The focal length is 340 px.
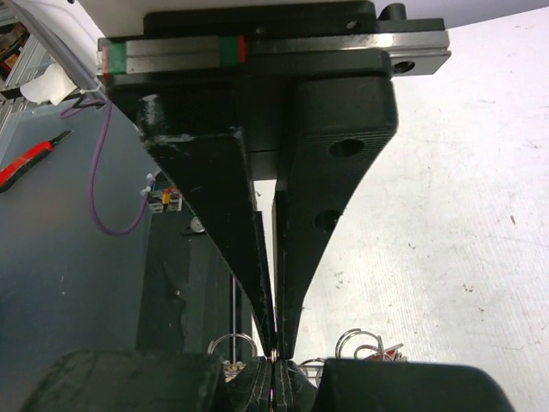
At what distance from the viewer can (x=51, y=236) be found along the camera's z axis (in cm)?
57.3

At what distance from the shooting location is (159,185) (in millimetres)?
567

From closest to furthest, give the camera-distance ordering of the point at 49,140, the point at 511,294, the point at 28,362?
the point at 511,294 → the point at 28,362 → the point at 49,140

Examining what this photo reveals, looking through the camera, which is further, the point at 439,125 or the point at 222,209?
the point at 439,125

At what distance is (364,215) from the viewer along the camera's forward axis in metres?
0.466

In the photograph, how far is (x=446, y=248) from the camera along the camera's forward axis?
421mm

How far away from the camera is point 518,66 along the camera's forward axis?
53.4 cm

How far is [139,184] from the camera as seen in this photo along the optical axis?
584 millimetres

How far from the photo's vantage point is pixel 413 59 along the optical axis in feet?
0.248

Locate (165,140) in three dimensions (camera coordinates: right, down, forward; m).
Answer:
(-0.021, -0.013, 0.067)

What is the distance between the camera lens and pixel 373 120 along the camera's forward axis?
6.5cm

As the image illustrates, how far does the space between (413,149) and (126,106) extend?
1.630ft

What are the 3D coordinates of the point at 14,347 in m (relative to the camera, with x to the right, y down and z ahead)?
(-0.378, 0.206, 0.486)

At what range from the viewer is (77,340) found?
46.9cm

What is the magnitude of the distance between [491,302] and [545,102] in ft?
1.056

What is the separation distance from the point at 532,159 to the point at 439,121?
0.434 feet

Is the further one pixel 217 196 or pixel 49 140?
pixel 49 140

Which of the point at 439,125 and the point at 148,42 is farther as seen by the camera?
the point at 439,125

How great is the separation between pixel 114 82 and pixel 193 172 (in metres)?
0.024

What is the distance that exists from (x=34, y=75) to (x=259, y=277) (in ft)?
3.363

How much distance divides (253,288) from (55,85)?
2.982ft

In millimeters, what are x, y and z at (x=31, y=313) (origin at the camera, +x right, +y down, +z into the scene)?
(-370, 163, 508)

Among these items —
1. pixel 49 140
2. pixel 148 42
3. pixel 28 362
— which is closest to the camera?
pixel 148 42
